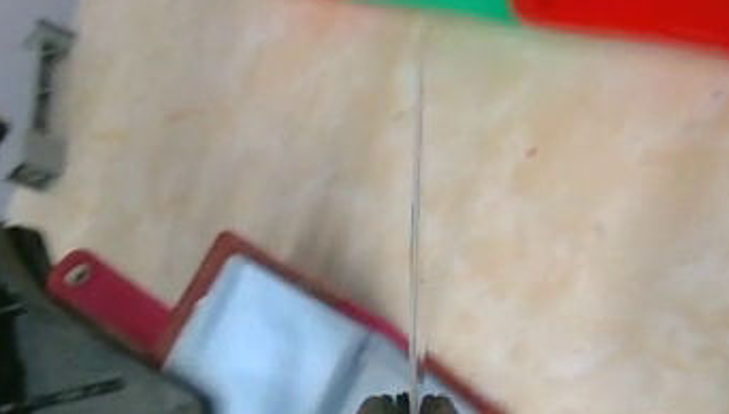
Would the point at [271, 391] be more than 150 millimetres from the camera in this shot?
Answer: Yes
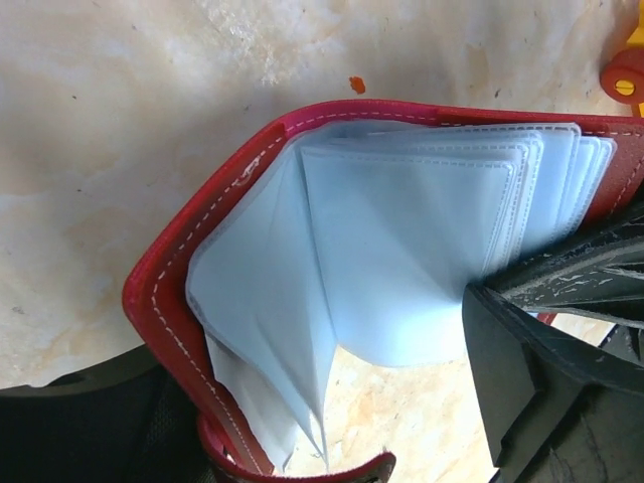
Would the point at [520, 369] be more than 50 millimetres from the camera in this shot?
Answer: Yes
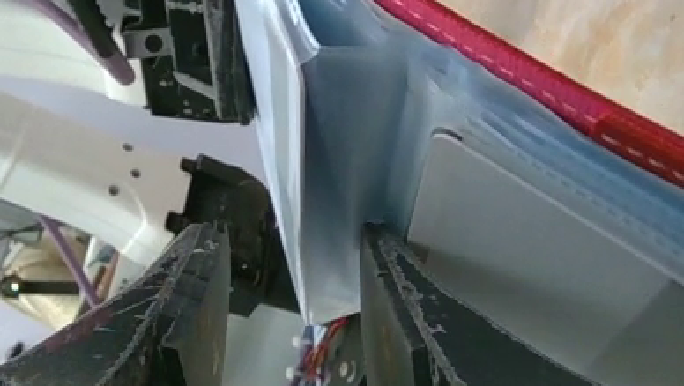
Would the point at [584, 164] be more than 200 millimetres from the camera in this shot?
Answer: No
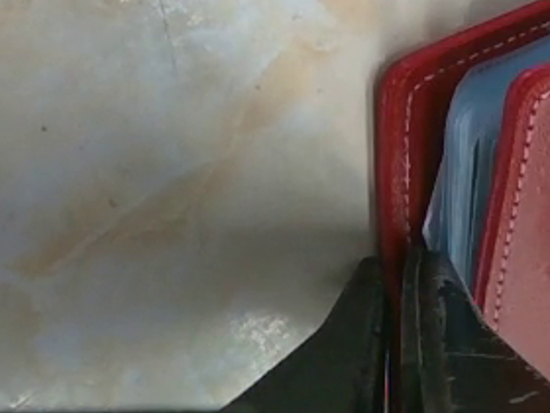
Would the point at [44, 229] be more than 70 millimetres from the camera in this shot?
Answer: Yes
